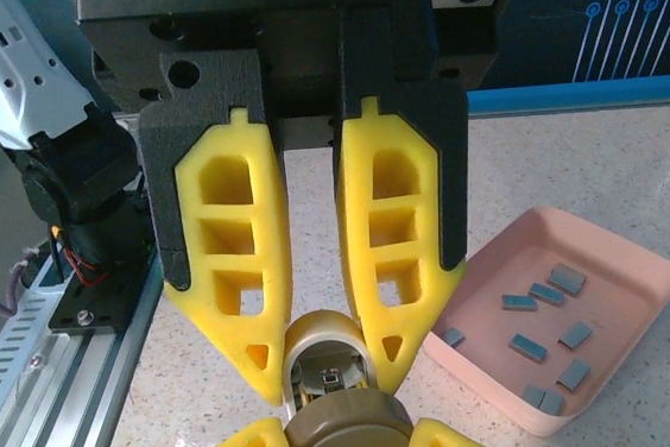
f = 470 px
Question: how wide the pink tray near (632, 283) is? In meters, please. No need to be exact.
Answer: Looks like 0.14 m.

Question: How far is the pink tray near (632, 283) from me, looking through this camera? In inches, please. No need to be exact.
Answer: Maybe 15 in.

